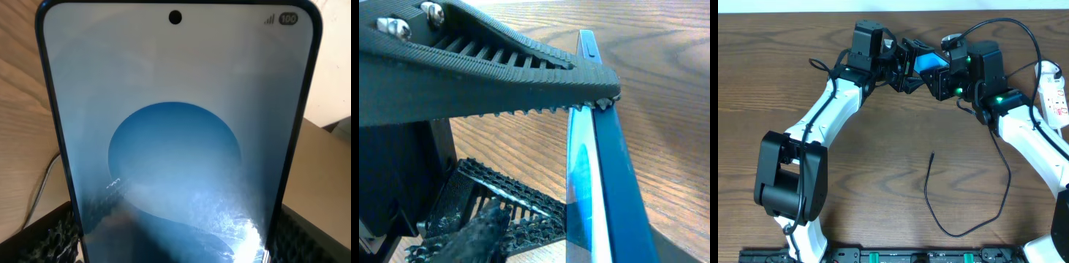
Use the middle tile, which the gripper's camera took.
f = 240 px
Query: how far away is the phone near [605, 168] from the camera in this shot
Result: 0.048 m.
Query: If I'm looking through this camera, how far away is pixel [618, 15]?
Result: Looks like 0.358 m.
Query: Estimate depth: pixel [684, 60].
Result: The camera is 0.281 m from pixel [684, 60].
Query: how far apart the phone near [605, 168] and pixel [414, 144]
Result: roughly 0.085 m
